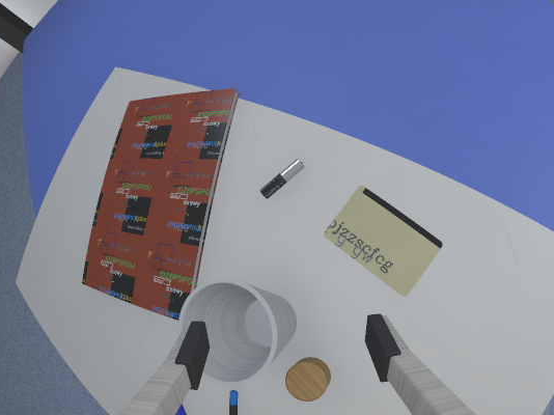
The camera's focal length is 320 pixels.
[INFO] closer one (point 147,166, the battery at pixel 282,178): the battery at pixel 282,178
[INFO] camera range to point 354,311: 0.238 m
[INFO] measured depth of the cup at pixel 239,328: 0.250 m
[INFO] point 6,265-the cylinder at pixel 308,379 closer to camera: the cylinder at pixel 308,379
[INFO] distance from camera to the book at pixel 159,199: 0.315 m
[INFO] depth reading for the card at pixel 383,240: 0.244 m
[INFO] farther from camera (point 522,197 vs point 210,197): point 210,197
